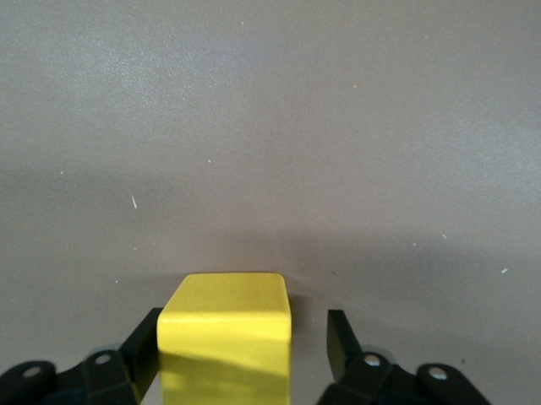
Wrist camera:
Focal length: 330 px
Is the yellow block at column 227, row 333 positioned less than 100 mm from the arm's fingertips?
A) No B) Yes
B) Yes
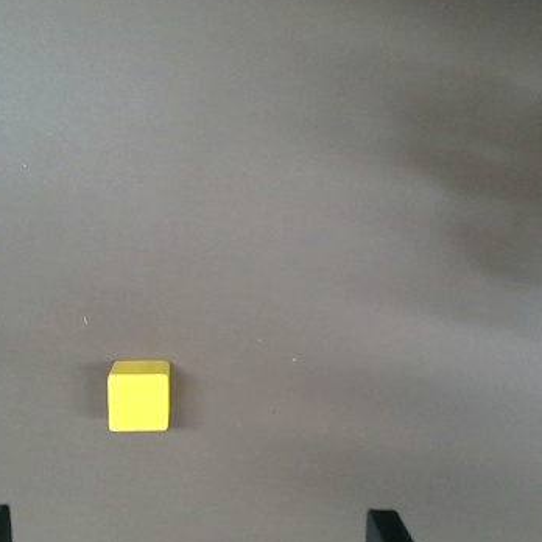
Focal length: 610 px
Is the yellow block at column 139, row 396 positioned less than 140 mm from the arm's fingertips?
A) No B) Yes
A) No
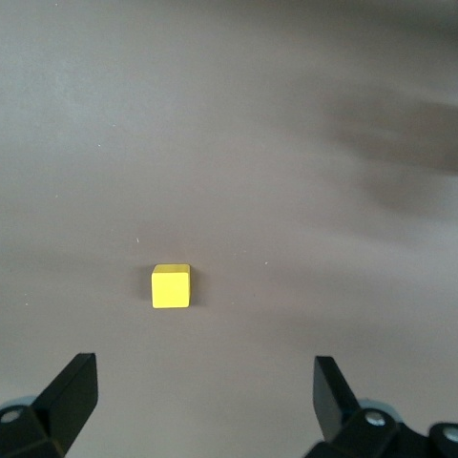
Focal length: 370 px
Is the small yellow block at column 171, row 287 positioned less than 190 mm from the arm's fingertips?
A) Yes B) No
B) No
